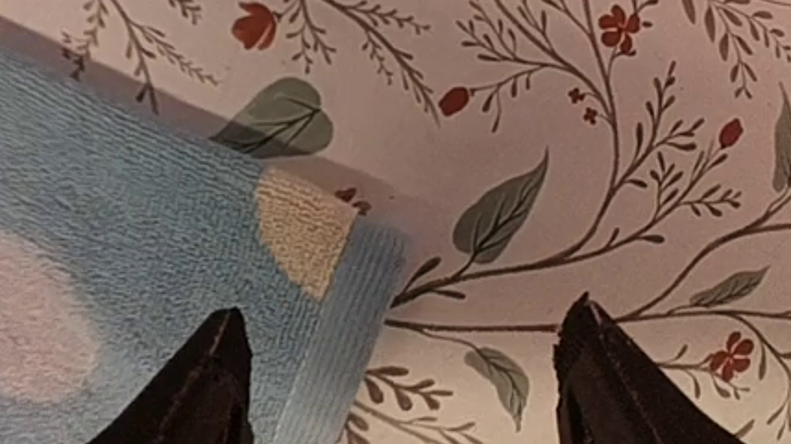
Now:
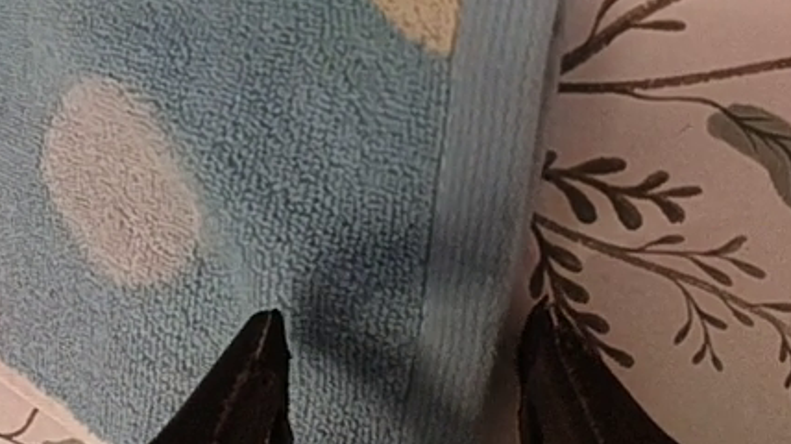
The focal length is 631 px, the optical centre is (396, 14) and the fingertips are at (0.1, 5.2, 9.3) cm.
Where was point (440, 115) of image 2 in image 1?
[306, 335]
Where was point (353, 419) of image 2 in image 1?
out of view
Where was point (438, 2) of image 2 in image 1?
[320, 264]
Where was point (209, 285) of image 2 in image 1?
[94, 410]
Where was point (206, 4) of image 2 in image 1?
[125, 204]
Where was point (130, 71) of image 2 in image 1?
[51, 242]
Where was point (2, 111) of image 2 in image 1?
out of view
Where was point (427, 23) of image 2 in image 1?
[308, 274]
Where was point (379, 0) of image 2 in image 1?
[273, 247]
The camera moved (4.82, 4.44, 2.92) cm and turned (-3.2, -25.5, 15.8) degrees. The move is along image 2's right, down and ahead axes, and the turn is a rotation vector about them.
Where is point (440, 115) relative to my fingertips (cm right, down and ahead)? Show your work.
Same point in image 1: (306, 335)
Lens distortion: significant, but it mostly cancels in the depth
Corrected for the turn = (306, 335) rotated by (3.2, 25.5, -15.8) degrees = (681, 285)
Parallax in x = 681 - 440 = 241 px
Pixels from centre = 681 - 396 = 285 px
Depth = (focal length × move right - pixels from centre × move ahead) / parallax = (631 × 4.82 - 285 × 2.92) / 241 = (3041.42 - 832.2) / 241 = 2209.22 / 241 = 9.2 cm
Right of the camera = (x - centre x) × depth / focal length = (440 - 396) × 9.2 / 631 = 0.6 cm
Down from the camera = (y - centre y) × depth / focal length = (115 - 14) × 9.2 / 631 = 1.5 cm
Offset = (right, down, depth) - fingertips = (0.6, 1.5, 9.2) - (0.1, 5.2, 9.3) = (0.5, -3.7, -0.1) cm
Is that point where the fingertips would close? no
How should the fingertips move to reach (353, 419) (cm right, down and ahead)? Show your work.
Same point in image 1: out of view, so can't triangulate
Depth by eye ≈ 9.3 cm
Right of the camera ≈ -0.7 cm
Down from the camera ≈ 7.0 cm
Offset = (right, down, depth) - fingertips = (-0.7, 7.0, 9.3) - (0.1, 5.2, 9.3) = (-0.8, 1.8, 0.0) cm
Is that point where the fingertips would close? maybe
